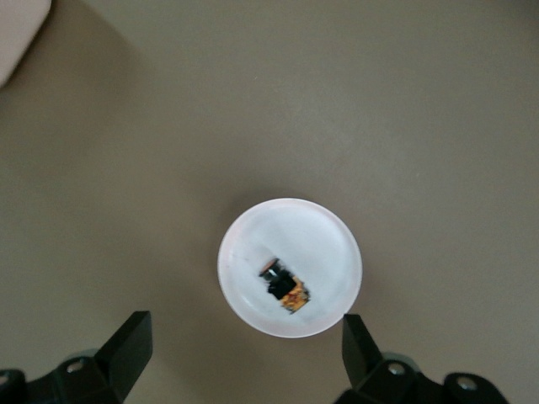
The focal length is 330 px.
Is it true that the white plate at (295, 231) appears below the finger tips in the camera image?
no

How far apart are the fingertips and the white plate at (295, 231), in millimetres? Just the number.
261

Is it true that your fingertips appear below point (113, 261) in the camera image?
yes

